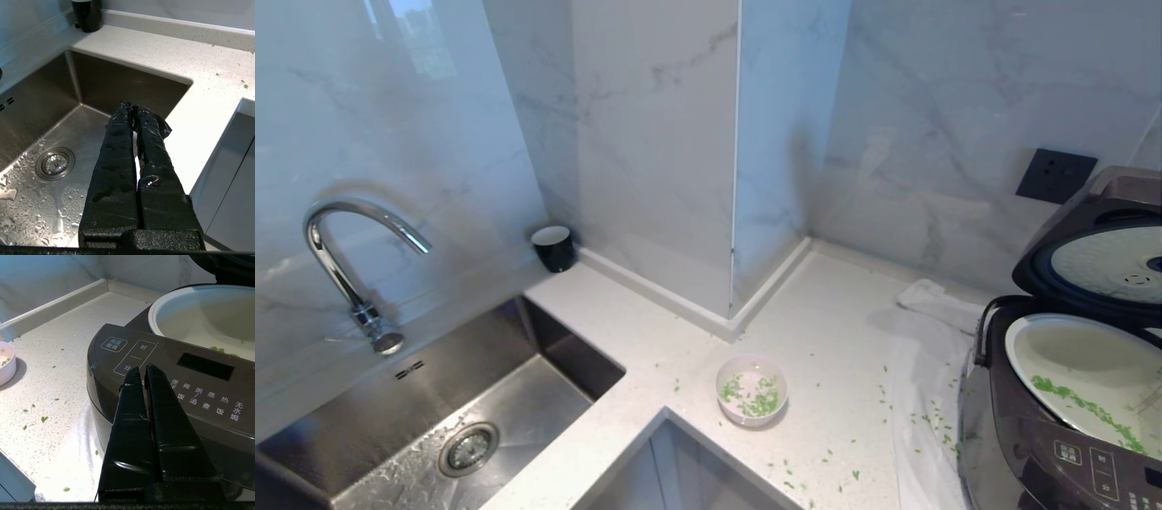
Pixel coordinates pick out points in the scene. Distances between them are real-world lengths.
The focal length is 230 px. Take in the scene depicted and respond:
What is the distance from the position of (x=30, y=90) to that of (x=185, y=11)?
18.47 inches

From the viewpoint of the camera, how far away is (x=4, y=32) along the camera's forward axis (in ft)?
2.036

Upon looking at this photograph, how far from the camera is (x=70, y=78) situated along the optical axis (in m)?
0.749

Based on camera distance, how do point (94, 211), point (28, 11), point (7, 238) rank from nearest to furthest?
point (94, 211) < point (7, 238) < point (28, 11)

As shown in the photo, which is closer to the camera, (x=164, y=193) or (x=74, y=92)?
(x=164, y=193)

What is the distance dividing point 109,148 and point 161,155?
23mm

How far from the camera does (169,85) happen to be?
0.573m

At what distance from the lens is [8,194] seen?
59.6 centimetres

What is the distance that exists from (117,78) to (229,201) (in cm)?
51.1

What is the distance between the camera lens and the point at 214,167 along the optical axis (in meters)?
0.691

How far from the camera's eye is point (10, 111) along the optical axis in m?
0.600

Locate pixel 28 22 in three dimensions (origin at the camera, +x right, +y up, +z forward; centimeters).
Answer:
(-29.9, 31.7, 67.5)

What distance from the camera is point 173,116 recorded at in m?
0.452

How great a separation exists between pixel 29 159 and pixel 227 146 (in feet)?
1.812

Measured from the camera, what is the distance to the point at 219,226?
2.825 ft

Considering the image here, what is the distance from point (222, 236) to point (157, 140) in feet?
3.125

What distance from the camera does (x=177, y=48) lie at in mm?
629

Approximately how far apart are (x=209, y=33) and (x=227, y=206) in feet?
1.728

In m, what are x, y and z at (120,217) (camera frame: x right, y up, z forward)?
(-0.002, -0.028, 0.070)

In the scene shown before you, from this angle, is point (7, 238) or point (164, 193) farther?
point (7, 238)

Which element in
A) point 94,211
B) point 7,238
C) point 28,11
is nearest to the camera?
point 94,211

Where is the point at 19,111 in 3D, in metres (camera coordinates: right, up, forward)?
(-0.303, 0.044, 0.624)

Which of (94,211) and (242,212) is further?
(242,212)
